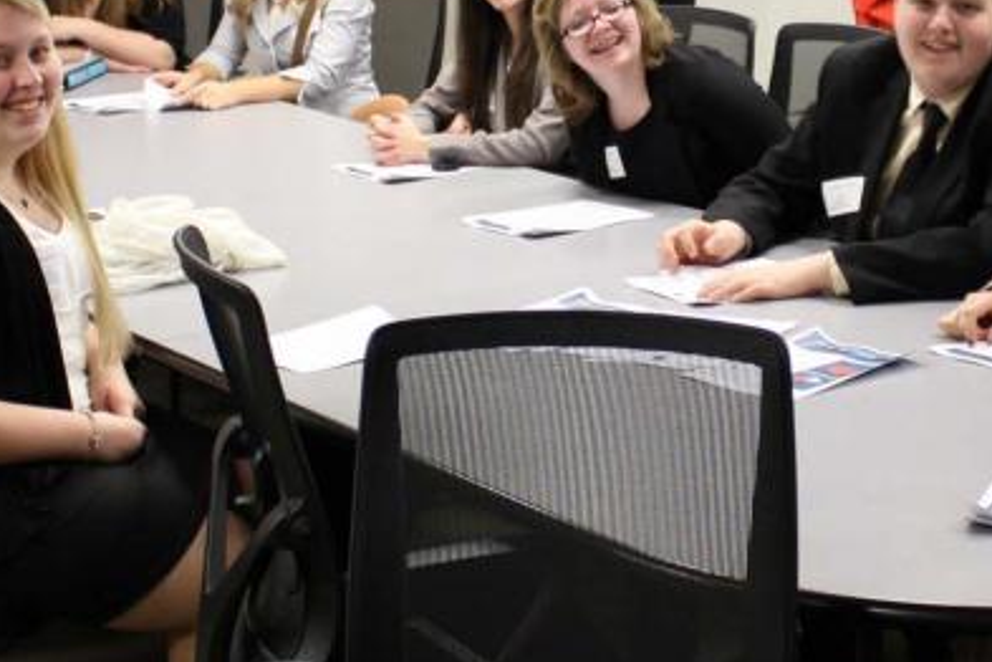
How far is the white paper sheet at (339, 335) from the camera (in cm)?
326.3
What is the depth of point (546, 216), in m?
4.16
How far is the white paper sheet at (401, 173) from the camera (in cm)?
478.5
